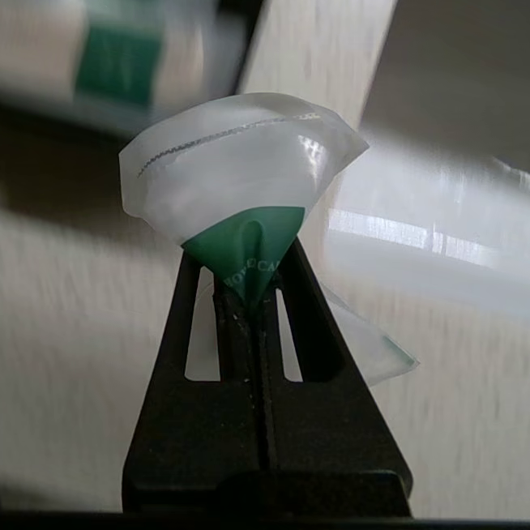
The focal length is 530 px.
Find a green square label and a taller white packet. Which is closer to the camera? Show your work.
Green square label: pixel (120, 53), depth ≈ 17.1 cm
Taller white packet: pixel (228, 170), depth ≈ 11.1 cm
Depths: 11.1 < 17.1
Answer: taller white packet
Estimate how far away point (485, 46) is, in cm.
32.6
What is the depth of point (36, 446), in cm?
23.2
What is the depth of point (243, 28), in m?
0.168
